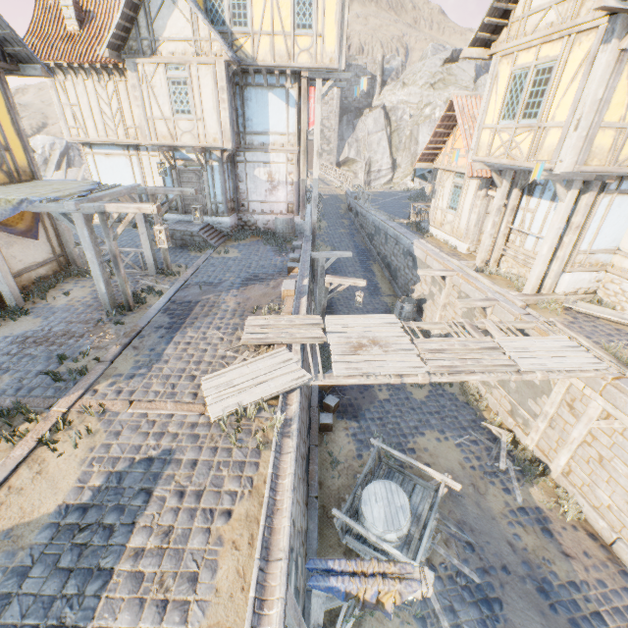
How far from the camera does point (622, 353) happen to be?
316 inches

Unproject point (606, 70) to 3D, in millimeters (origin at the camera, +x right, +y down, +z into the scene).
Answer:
(6468, -5384, 6934)

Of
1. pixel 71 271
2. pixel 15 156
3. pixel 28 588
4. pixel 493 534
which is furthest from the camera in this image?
pixel 71 271

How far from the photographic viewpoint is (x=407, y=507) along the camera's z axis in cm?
590

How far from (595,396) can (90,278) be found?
15.1 meters

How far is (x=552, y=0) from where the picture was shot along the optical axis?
783 centimetres

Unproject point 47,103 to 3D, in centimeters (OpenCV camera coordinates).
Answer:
(-5504, -4349, 6488)

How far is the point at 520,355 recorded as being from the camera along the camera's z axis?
7395 millimetres

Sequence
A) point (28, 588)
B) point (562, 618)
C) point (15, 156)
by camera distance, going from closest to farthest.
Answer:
point (28, 588)
point (562, 618)
point (15, 156)

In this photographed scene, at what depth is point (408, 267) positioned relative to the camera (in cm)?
1642

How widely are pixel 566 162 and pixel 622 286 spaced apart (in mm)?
4833

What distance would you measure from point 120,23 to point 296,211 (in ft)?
30.9

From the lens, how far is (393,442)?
9031 millimetres

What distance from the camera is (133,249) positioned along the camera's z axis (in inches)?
435

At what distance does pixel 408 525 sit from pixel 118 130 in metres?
19.0

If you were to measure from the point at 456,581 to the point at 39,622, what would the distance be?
7000 millimetres

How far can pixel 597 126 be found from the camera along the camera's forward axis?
7.44 meters

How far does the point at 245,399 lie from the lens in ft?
19.7

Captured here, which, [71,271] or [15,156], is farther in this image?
[71,271]

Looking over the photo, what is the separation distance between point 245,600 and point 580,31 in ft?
41.1

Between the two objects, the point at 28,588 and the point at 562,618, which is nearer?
the point at 28,588

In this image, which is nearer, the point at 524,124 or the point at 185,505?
the point at 185,505

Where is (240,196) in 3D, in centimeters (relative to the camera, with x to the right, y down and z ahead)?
(-367, -588, 1575)
